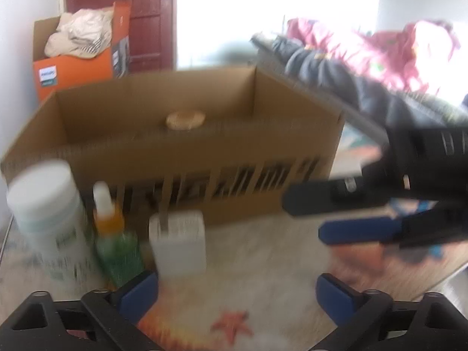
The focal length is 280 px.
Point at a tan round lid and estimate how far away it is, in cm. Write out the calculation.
Location: (186, 119)
Edges: (165, 120), (205, 120)
Apparent size = 205 - 165 = 40 px
Real size ≈ 5.5 cm
Distance = focal length · real size / apparent size = 280 · 5.5 / 40 = 38.5 cm
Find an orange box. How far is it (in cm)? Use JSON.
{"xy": [83, 56], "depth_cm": 98.0}
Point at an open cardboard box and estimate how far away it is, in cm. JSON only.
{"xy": [199, 188], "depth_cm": 23.7}
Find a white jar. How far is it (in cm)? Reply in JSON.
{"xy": [49, 210], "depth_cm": 14.4}
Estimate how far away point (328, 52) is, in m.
0.842
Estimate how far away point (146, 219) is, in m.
0.239
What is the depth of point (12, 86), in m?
0.875
